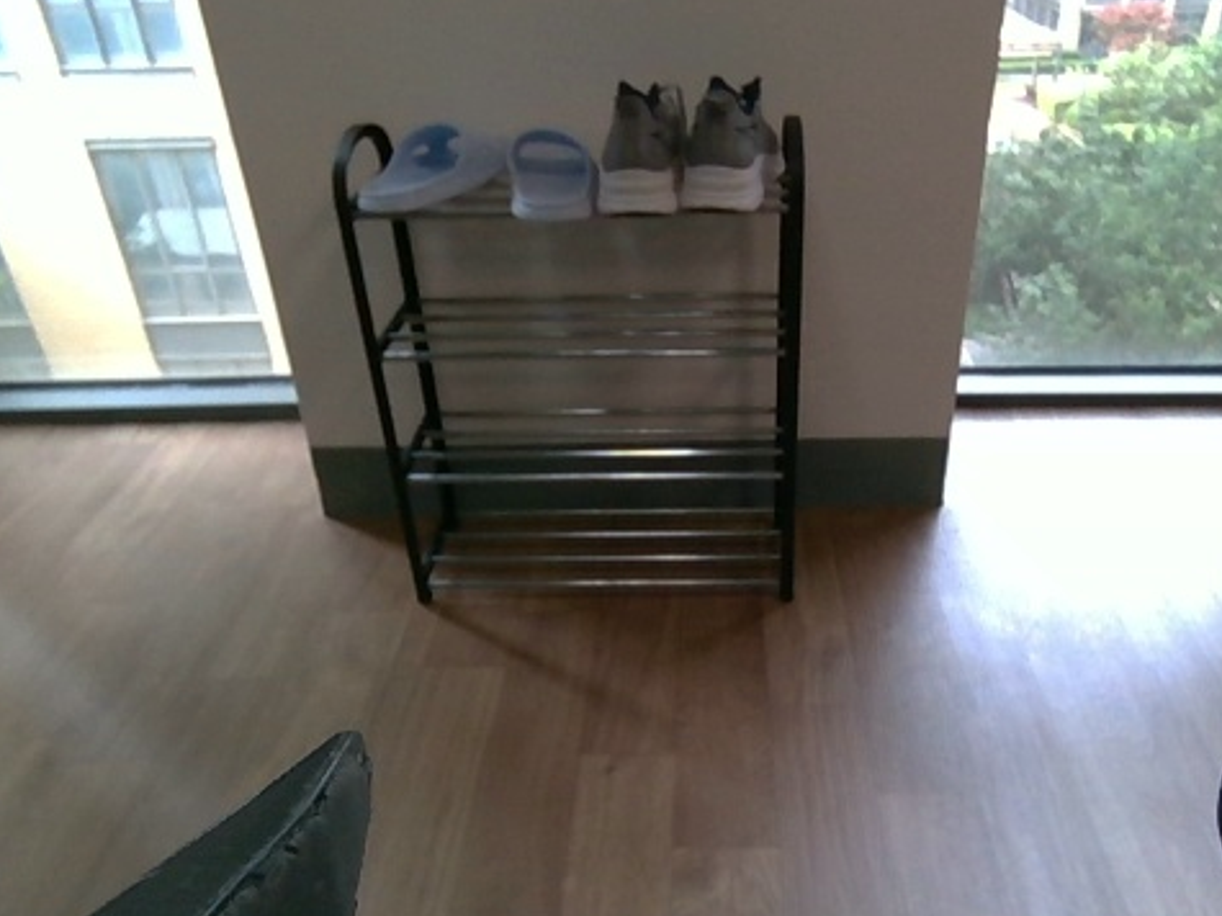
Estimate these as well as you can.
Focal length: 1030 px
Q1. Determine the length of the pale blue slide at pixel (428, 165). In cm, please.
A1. 18.0 cm

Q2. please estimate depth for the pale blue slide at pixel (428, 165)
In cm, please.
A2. 115.0 cm

